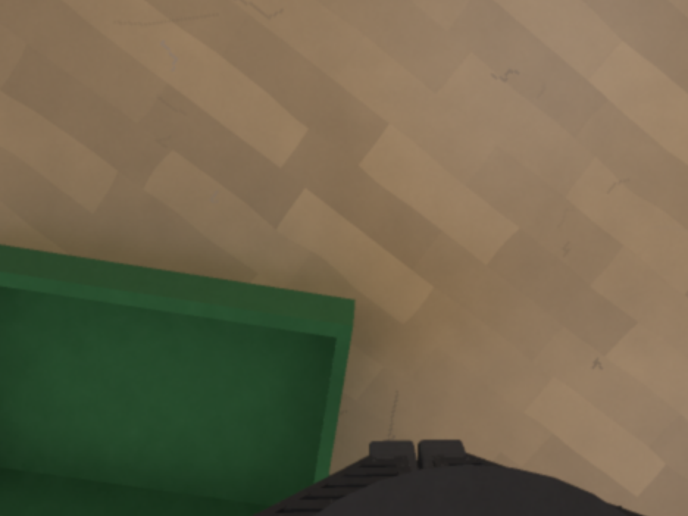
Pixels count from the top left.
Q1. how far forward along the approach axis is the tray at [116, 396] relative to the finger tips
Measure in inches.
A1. 1.1 in

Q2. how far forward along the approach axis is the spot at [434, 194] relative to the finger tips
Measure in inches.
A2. 1.1 in

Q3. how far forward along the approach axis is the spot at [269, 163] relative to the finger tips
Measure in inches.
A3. 1.1 in

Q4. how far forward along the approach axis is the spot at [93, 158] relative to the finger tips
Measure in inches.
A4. 1.1 in

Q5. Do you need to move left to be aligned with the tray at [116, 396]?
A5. yes

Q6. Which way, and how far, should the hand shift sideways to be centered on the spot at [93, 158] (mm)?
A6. 77 mm left

